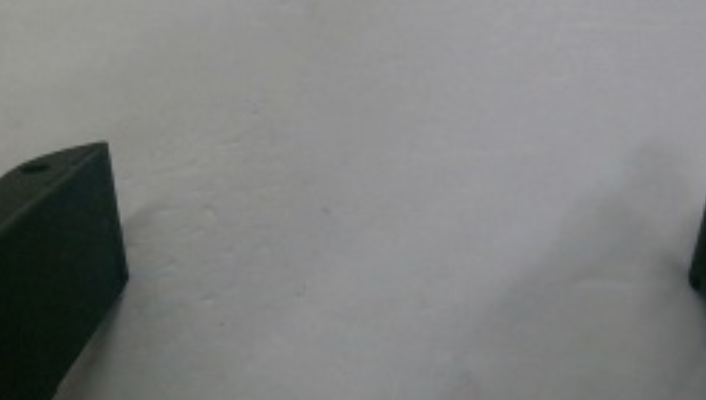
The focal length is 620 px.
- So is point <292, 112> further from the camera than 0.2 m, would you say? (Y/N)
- N
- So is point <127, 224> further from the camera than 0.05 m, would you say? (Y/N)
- Y
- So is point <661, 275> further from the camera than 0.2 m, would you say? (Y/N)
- N
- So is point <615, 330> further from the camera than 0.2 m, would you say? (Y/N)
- N
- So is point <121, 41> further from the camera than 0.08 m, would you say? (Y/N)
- Y
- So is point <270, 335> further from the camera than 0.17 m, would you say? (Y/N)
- N
